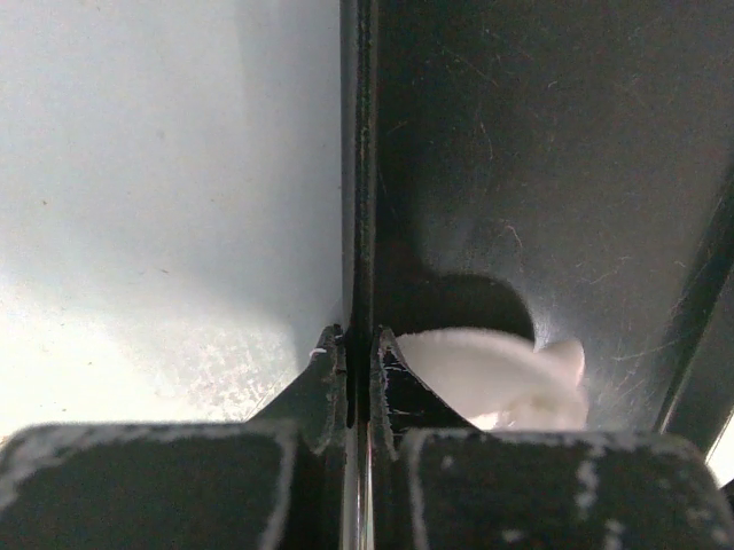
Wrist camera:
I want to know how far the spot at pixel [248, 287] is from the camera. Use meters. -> 0.132 m
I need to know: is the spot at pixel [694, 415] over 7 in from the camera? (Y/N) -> Y
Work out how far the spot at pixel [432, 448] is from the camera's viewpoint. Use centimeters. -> 3.4 cm
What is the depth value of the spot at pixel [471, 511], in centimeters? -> 3.1 cm
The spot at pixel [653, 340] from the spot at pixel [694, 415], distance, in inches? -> 3.0 in
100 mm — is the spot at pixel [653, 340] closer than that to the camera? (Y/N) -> N
